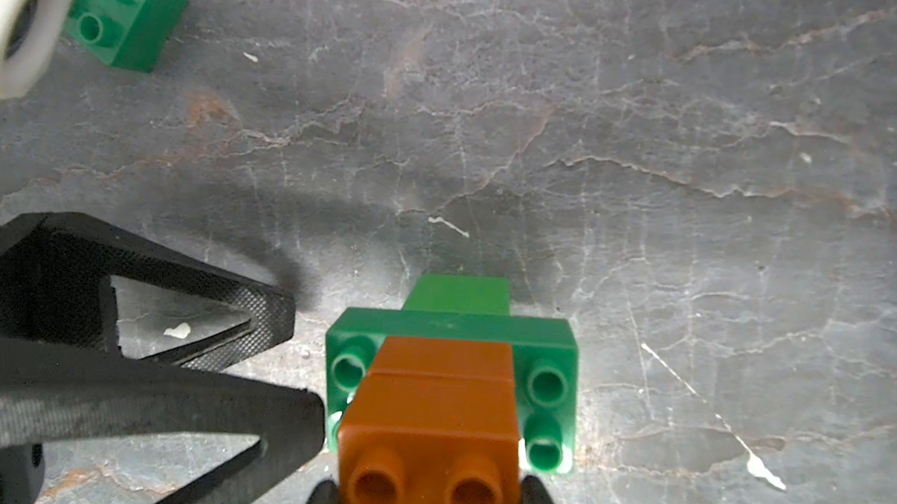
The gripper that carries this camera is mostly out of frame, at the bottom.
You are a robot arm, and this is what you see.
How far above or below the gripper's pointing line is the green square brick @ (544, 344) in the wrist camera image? Up by 0.3 in
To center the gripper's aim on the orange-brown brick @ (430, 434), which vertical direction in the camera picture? Up
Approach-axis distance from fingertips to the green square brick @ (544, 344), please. 1.3 in
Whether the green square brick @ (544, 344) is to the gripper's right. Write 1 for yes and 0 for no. 1
